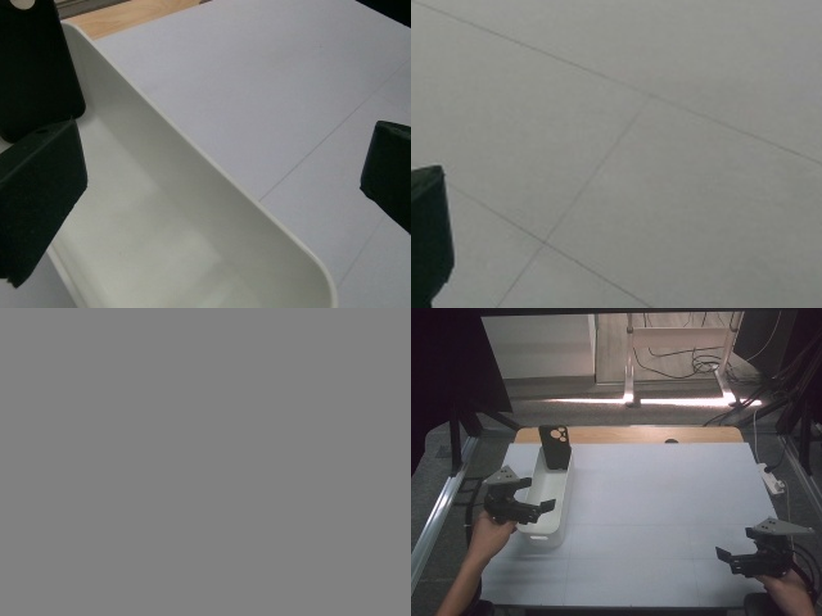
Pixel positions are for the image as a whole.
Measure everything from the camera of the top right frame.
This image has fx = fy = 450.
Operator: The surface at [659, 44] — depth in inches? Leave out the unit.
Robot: 10.0
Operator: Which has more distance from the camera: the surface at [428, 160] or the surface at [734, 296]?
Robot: surface at [428, 160]
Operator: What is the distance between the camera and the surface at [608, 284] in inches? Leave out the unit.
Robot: 7.3
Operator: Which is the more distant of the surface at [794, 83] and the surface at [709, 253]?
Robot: surface at [794, 83]
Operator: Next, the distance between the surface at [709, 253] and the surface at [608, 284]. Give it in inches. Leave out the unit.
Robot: 1.7
